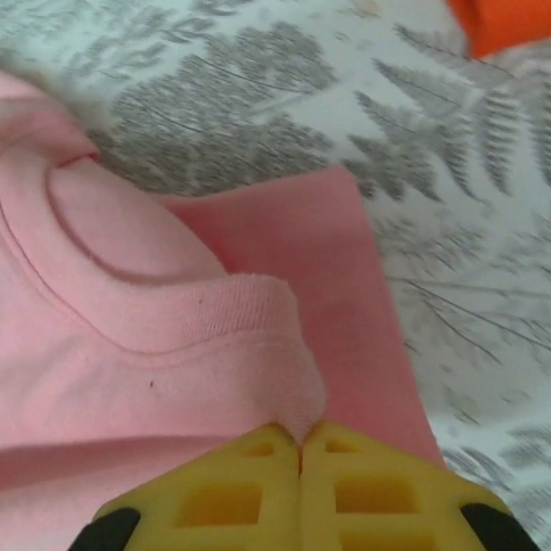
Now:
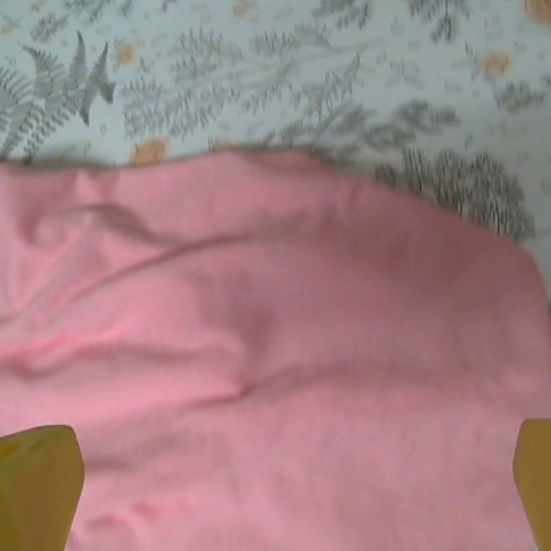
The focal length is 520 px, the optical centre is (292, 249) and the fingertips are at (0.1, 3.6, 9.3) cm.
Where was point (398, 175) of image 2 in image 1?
[203, 61]
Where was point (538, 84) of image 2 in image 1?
out of view
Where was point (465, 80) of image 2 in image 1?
out of view
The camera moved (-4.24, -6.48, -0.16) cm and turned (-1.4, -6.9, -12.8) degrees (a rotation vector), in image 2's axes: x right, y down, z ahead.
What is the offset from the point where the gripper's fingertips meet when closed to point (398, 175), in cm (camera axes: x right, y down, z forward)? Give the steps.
In image 1: (203, 61)
Lens distortion: small
Without the rotation = (203, 61) rotated by (1.4, 6.9, 12.8) degrees = (311, 40)
Shift in y = 40 - 175 = -135 px
Pixels from centre = 40 - 249 = -209 px
Depth = (focal length * move down - pixels from centre * move ahead) / shift = (520 * (-6.48) - (-209) * (-0.16)) / (-135) = (-3369.6 - 33.44) / (-135) = -3403.04 / (-135) = 25.2 cm
Right of the camera = (x - centre x) * depth / focal length = (398 - 292) * 25.2 / 520 = 5.1 cm
Down from the camera = (y - centre y) * depth / focal length = (175 - 249) * 25.2 / 520 = -3.6 cm
From the fingertips = (right, down, depth) - fingertips = (5.1, -3.6, 25.2) - (0.1, 3.6, 9.3) = (5.0, -7.2, 15.9) cm
If I closed now, would that point be between the fingertips? no
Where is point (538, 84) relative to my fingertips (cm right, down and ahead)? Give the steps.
In image 1: out of view, so can't triangulate
Estimated depth ~ 24.8 cm
Right of the camera ~ 11.9 cm
Down from the camera ~ -8.0 cm
From the fingertips = (right, down, depth) - fingertips = (11.9, -8.0, 24.8) - (0.1, 3.6, 9.3) = (11.8, -11.6, 15.5) cm
If I closed now, would that point be between the fingertips? no
